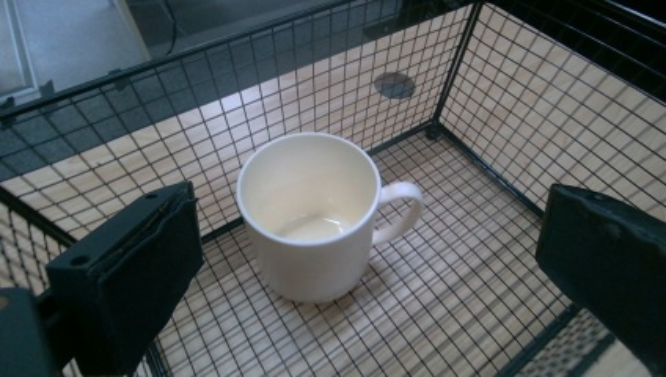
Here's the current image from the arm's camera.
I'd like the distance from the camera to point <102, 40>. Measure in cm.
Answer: 156.4 centimeters
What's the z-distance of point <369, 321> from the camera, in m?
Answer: 0.241 meters
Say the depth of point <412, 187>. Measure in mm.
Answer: 208 millimeters
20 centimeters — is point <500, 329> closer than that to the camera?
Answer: no
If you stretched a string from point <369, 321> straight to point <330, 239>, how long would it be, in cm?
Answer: 10.0 centimeters
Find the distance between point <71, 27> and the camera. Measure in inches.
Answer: 63.5 inches
